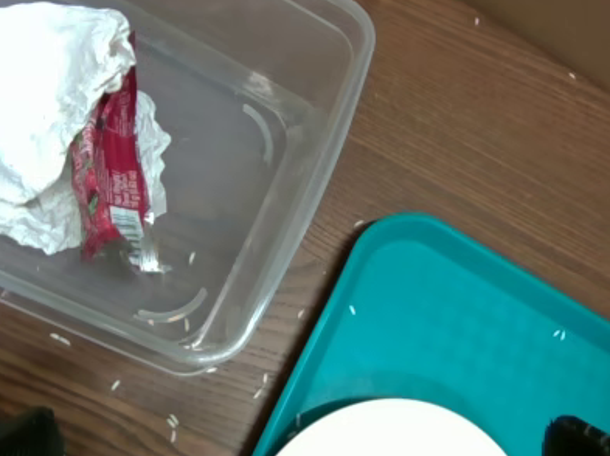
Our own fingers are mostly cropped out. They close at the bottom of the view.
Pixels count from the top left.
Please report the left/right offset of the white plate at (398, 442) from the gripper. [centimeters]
Right by 5.4 cm
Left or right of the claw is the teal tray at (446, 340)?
Right
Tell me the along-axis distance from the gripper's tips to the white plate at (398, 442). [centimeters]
14.2 cm
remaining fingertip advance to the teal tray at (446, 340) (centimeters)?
19.9 cm
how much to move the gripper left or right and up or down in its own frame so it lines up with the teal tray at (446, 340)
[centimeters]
Right by 9.2 cm, then down by 12.0 cm
